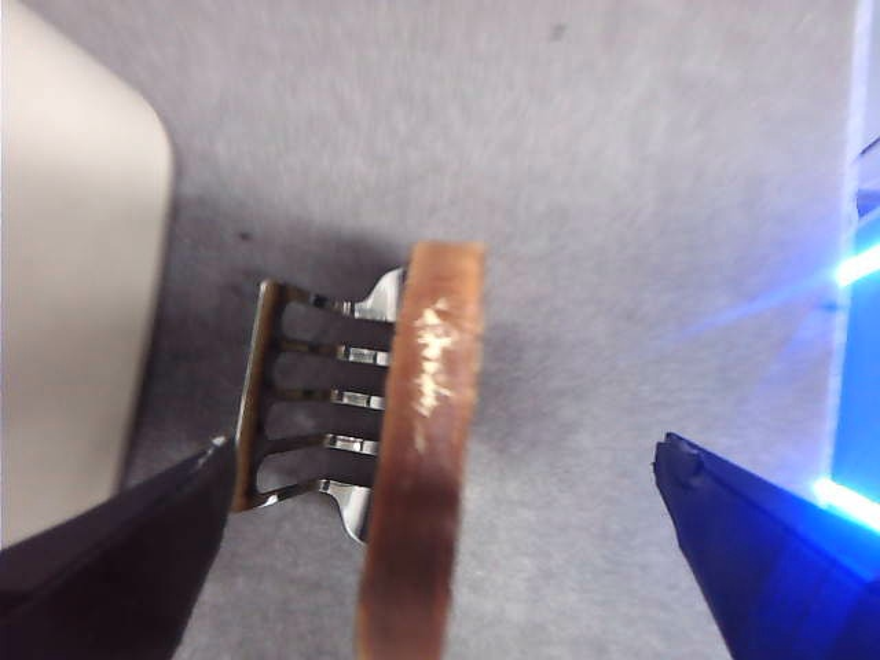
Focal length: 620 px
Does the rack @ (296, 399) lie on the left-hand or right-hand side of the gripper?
left
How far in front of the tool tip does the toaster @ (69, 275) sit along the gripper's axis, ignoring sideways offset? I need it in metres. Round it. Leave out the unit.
0.09
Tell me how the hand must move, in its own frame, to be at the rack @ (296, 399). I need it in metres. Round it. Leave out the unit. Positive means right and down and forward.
-0.07, 0.05, 0.13
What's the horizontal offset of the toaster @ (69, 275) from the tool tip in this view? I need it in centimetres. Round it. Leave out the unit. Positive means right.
-13
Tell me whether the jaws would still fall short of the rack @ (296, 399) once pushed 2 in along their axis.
yes
